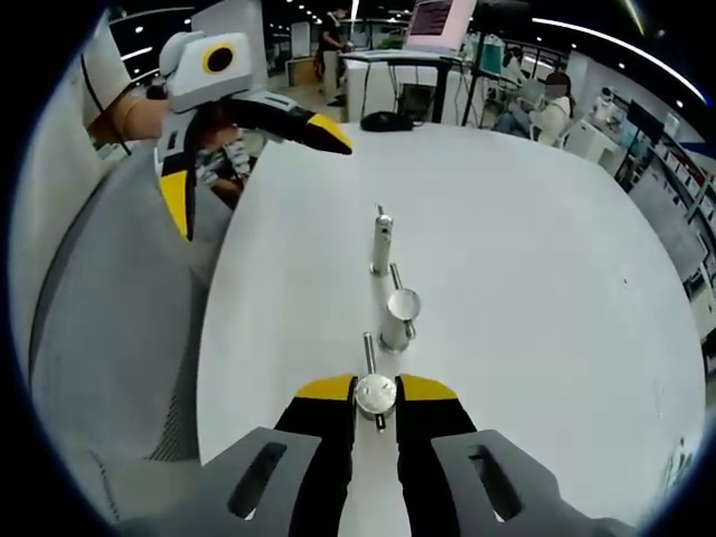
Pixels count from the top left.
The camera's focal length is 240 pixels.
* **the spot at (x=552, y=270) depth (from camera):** 23 cm
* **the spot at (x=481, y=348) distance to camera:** 18 cm
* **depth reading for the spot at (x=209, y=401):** 14 cm
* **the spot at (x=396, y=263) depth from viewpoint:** 23 cm
